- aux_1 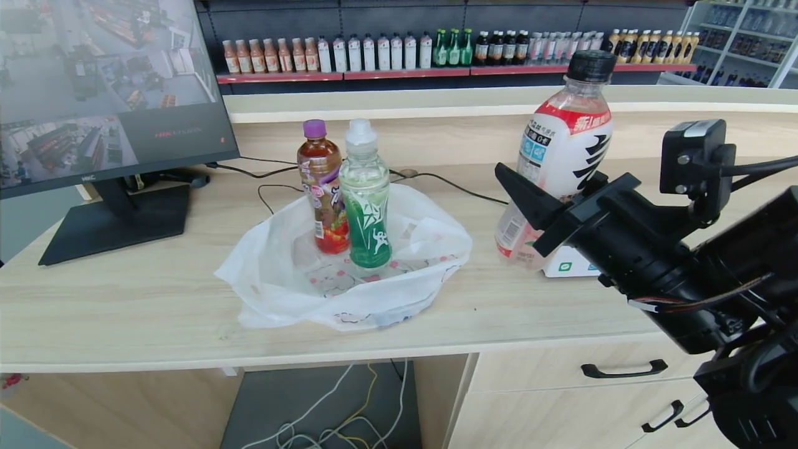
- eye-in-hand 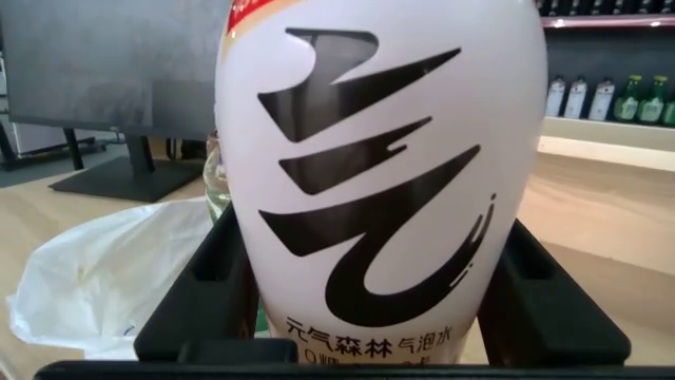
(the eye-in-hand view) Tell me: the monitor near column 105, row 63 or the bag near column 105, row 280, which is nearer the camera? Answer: The bag.
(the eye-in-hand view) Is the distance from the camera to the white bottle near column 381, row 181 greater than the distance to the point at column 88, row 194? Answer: No.
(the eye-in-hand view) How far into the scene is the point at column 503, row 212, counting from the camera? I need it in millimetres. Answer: 68 millimetres.
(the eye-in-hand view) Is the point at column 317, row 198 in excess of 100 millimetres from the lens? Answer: No.
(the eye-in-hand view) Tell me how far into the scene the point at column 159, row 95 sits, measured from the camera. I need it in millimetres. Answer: 591 millimetres.
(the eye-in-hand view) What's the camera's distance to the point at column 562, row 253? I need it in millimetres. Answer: 460 millimetres.
